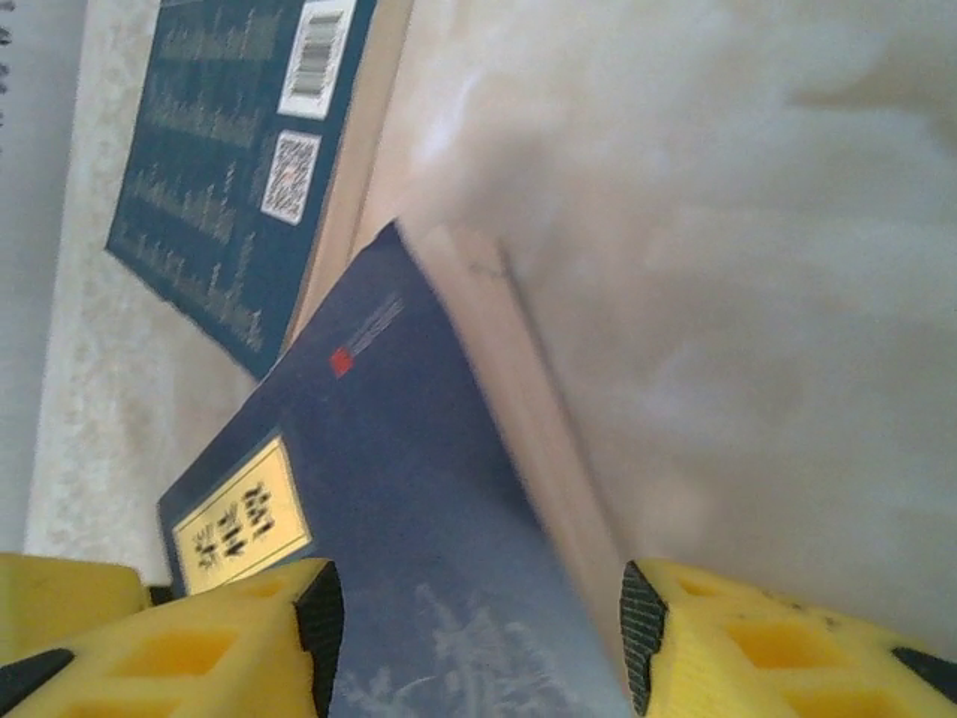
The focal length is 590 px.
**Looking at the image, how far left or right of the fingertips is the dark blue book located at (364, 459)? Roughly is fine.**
27 mm left

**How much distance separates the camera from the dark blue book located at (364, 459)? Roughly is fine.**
136 mm

